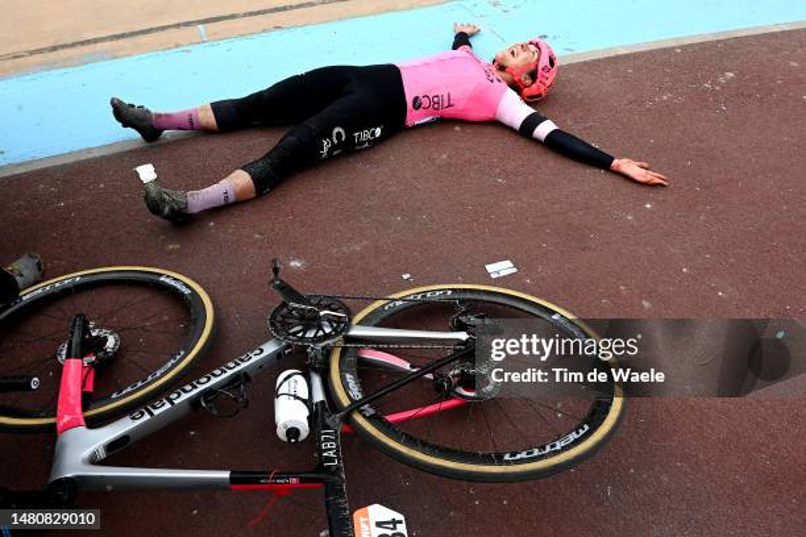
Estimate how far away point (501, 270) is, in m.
3.666
